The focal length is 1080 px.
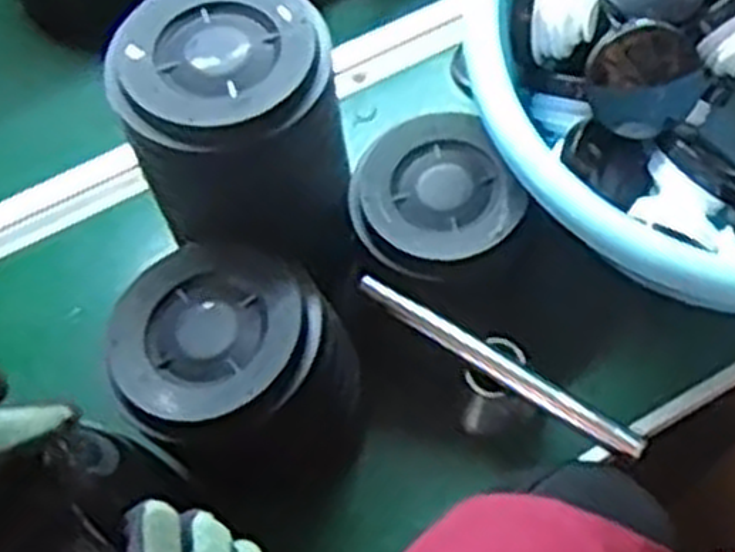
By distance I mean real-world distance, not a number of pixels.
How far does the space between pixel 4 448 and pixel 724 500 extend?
48.1 centimetres

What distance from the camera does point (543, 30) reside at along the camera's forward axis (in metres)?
0.69

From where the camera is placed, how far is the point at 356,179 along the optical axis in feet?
2.21

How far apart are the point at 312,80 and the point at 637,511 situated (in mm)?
311

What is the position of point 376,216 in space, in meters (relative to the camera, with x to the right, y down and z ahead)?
(0.008, -0.038, 0.672)

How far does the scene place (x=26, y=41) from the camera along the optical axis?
776 millimetres

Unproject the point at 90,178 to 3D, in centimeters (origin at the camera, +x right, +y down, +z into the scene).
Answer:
(-18.5, -6.9, 76.4)

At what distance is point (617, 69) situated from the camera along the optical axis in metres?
0.73

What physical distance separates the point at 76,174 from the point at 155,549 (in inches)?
13.64

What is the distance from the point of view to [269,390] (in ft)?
1.94

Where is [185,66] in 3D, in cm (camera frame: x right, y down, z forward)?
(-9.6, -11.5, 59.5)

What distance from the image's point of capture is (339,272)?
0.73m

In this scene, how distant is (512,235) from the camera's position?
67.0 centimetres

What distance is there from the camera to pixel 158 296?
2.041ft

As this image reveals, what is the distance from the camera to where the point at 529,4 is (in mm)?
689
